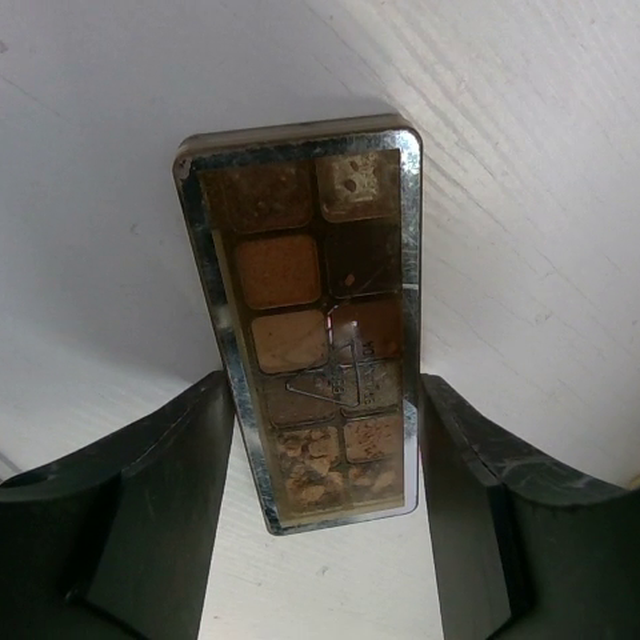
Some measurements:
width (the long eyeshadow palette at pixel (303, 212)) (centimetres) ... 4.9
